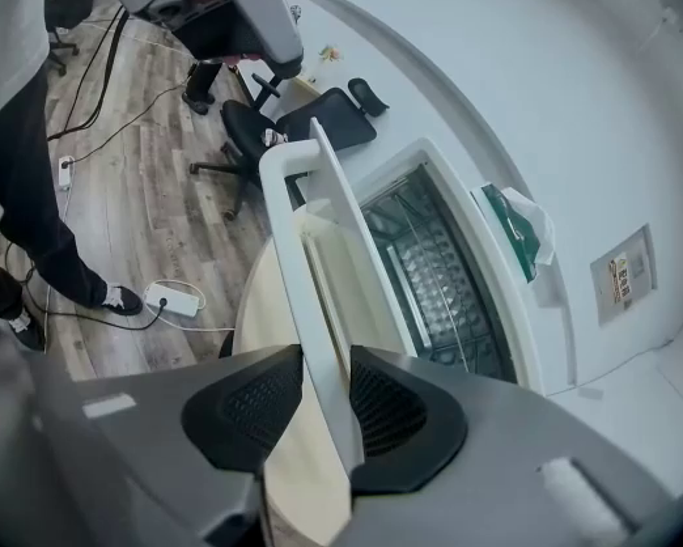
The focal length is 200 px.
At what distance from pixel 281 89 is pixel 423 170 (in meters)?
1.950

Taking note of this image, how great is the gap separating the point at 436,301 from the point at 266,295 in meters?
0.368

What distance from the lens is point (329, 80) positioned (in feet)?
3.754

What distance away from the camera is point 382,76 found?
3.225 feet

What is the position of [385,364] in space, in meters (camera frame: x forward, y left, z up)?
(0.086, -0.020, -0.041)

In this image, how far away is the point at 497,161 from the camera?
87.8cm

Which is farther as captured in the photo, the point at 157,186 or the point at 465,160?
the point at 465,160

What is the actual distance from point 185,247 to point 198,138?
2.957 feet

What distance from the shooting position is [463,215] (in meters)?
0.195

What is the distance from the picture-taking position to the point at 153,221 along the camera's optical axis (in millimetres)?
702

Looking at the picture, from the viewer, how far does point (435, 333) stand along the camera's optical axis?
1.444 ft

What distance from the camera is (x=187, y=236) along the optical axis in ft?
2.722

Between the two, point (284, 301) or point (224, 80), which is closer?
point (284, 301)

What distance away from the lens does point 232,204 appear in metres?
1.098

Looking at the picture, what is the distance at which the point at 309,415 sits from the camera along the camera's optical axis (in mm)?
240

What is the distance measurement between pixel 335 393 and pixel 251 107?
4.876ft

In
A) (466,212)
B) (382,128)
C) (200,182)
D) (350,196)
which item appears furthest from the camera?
(382,128)

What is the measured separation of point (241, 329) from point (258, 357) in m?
0.157

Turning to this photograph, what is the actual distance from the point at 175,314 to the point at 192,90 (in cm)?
172.6

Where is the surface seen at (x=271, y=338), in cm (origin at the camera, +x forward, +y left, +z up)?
(24.4, 8.9, -8.5)

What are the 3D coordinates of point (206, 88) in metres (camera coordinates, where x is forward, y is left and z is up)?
(0.996, 1.112, 1.506)

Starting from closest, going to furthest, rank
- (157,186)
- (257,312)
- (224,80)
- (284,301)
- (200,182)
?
(257,312), (284,301), (157,186), (200,182), (224,80)
